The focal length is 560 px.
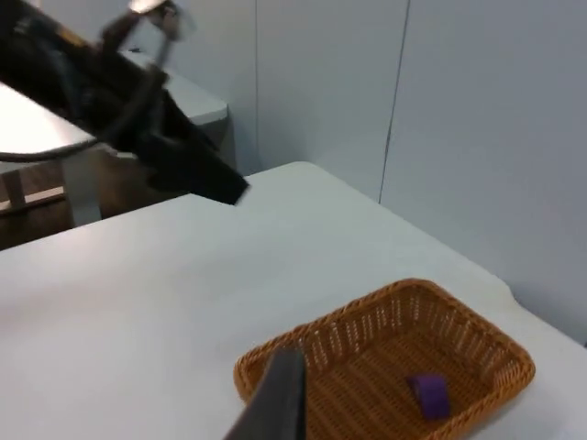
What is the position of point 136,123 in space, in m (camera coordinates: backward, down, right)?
(-0.412, -0.083, -0.114)

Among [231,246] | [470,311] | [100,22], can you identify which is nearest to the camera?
[470,311]

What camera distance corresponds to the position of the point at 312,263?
0.864 metres

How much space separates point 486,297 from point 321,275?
0.241 meters

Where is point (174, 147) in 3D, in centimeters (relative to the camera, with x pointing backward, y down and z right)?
(-39.9, -6.3, -8.4)

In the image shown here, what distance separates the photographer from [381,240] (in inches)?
36.44

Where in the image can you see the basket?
(303, 344)

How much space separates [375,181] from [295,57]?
0.291 meters

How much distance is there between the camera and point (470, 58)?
770 millimetres

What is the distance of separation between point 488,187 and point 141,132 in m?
0.570

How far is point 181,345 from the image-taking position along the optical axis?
708mm

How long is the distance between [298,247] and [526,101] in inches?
15.33

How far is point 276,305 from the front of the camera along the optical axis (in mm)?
777

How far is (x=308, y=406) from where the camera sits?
627 millimetres

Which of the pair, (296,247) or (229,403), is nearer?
(229,403)

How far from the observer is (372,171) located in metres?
1.013

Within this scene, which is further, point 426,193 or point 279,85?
point 279,85

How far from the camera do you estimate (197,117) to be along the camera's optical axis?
1294mm
